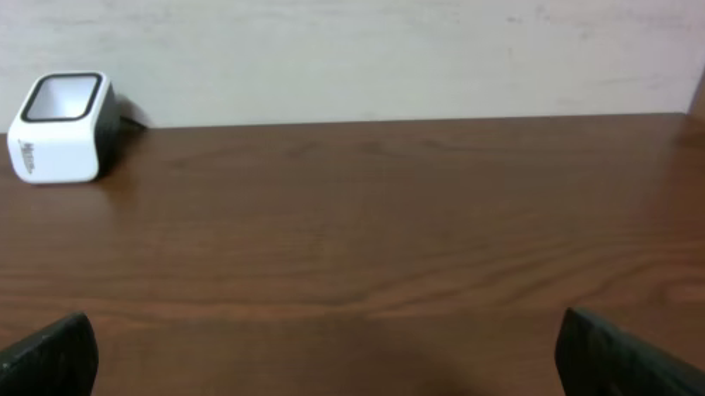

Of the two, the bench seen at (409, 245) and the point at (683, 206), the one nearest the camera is the bench seen at (409, 245).
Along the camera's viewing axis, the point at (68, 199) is 436 mm out.
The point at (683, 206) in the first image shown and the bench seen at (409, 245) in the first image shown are 279 mm apart.
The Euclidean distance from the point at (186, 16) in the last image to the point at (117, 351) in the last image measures 399 mm.
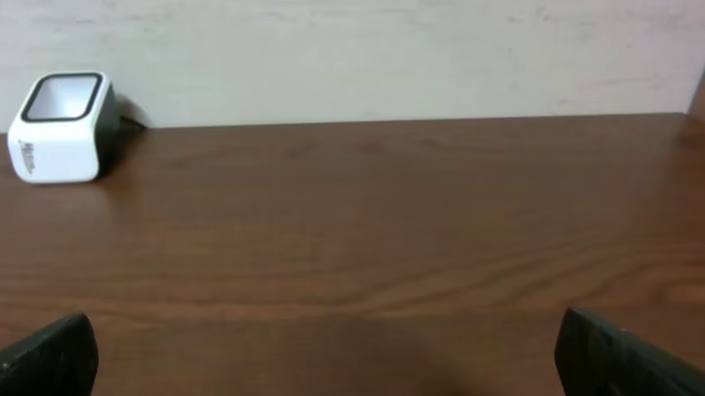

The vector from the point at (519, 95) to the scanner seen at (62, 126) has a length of 558 mm.
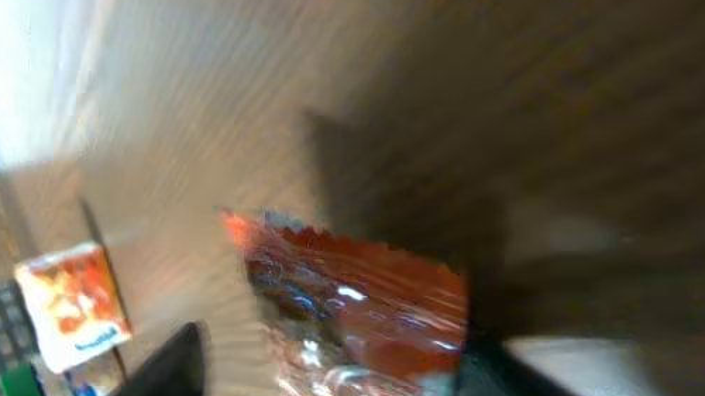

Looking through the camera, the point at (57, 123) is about 291 mm away.
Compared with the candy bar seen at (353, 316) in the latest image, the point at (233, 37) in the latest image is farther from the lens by 30 mm.
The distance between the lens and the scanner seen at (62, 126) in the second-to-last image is 435 mm.
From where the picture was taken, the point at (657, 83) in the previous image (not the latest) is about 651 mm away.
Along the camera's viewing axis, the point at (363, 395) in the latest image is 91 mm out.
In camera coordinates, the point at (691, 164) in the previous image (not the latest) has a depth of 535 mm.
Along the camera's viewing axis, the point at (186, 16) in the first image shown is 526 mm out.
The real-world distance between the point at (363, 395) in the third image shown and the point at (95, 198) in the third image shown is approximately 252 mm.
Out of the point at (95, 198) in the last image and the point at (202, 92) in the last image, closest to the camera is the point at (202, 92) in the last image.
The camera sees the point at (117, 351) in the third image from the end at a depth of 288 mm.
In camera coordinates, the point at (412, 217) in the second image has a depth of 429 mm.
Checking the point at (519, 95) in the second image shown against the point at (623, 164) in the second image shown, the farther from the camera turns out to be the point at (519, 95) in the second image shown.
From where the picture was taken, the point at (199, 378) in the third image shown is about 89 mm away.
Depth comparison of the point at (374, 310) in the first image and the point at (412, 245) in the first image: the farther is the point at (412, 245) in the first image.
